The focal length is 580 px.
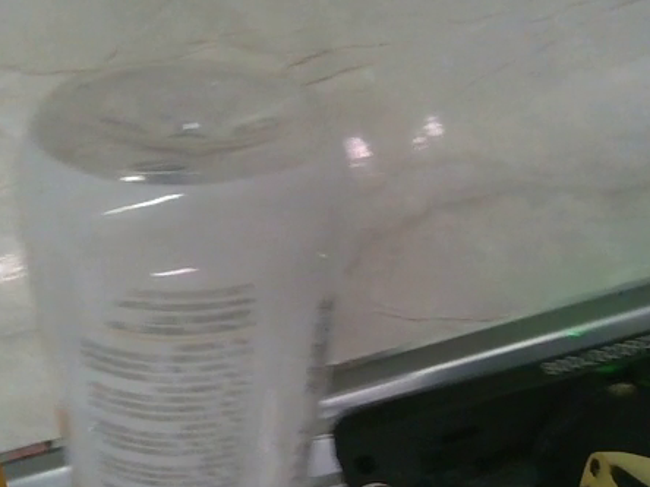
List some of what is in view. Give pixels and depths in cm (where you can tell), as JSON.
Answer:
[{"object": "metal rail", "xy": [524, 347], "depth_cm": 20.0}, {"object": "clear white-labelled bottle", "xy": [188, 354]}]

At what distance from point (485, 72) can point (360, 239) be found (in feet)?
0.182

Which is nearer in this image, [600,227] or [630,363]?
[600,227]

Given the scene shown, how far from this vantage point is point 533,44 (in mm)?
150

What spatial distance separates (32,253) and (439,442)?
15.3 centimetres

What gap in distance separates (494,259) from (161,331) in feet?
0.352

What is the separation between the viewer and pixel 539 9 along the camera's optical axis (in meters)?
0.146

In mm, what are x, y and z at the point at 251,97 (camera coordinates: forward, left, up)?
(147, 19, 37)

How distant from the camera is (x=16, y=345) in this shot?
0.571 feet

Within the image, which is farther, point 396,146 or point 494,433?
point 494,433

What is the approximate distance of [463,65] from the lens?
0.150 metres

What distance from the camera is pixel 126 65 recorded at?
5.46 inches

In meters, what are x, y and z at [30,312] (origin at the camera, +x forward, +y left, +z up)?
(0.169, 0.090, -0.021)

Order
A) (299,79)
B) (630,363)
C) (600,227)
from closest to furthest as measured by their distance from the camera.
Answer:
1. (299,79)
2. (600,227)
3. (630,363)

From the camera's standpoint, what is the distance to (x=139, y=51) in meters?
0.138

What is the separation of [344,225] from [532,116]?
5.8 cm

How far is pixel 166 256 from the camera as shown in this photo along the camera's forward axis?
123mm

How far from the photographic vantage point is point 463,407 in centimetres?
20.3
